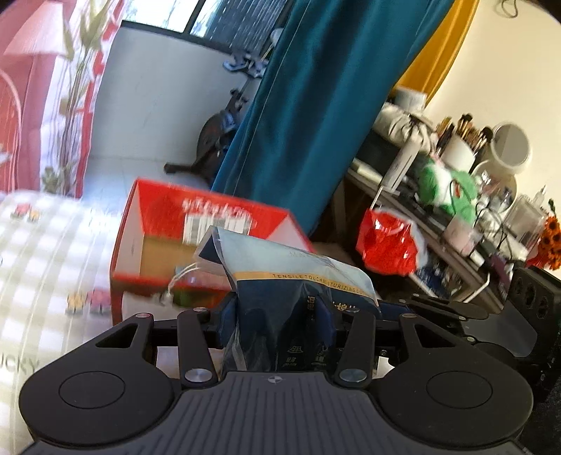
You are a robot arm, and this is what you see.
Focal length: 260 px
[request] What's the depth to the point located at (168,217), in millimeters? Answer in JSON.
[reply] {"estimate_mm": 445}
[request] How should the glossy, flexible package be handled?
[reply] Grip it gently to avoid tearing it.
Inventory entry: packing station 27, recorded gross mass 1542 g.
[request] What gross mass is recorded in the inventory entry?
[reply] 1542 g
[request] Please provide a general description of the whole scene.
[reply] The photograph shows an indoor room in which a black gripper is positioned over a pale surface covered with small printed marks. An open box stands on that surface, and long curtains hang behind it. Shelving with assorted kitchen items is visible on the right.
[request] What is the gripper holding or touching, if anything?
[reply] A dark, glossy, flexible package
